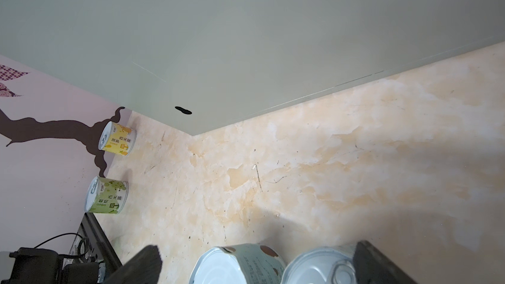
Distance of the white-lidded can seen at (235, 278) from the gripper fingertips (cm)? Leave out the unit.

8.1

